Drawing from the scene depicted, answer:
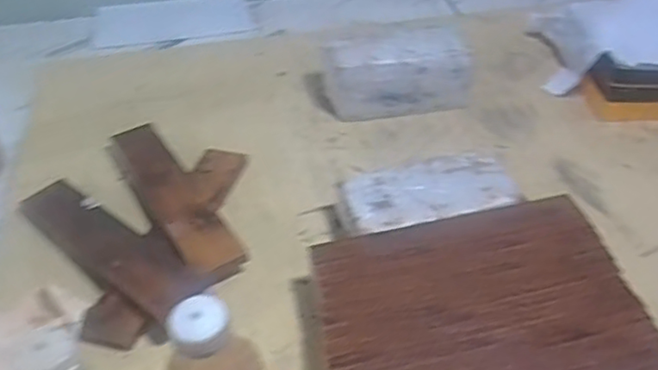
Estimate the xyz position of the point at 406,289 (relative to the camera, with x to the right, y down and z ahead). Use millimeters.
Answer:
(80, 105, 667)

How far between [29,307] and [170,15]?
31.63 inches

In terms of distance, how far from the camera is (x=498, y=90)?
1.063 metres

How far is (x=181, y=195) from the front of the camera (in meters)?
0.808

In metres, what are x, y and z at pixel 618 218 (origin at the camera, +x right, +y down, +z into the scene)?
(0.368, 0.042, 0.811)

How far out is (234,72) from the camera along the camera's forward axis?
43.34 inches

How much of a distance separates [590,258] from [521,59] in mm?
539

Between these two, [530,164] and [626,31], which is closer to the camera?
[530,164]

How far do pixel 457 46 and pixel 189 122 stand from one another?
1.363 ft

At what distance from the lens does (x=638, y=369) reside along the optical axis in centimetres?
57.3

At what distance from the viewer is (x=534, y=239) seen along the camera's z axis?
0.698m

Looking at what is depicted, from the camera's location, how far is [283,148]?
3.067 ft

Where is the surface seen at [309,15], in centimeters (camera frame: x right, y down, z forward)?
(-3.9, -34.4, 130.0)

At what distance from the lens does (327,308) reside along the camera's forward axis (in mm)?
638

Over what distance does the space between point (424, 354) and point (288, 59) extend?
2.217ft

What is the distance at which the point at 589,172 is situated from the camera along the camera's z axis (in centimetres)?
87.6

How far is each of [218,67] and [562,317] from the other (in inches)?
28.60

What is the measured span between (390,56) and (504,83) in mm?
238

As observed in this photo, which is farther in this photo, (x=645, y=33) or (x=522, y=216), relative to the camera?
(x=645, y=33)

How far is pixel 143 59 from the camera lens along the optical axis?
1.129 metres

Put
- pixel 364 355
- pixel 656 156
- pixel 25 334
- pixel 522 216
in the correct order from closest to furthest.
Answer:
pixel 364 355 → pixel 25 334 → pixel 522 216 → pixel 656 156

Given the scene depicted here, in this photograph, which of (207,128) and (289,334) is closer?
(289,334)

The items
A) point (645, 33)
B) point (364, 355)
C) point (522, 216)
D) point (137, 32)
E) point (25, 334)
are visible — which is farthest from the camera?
point (137, 32)
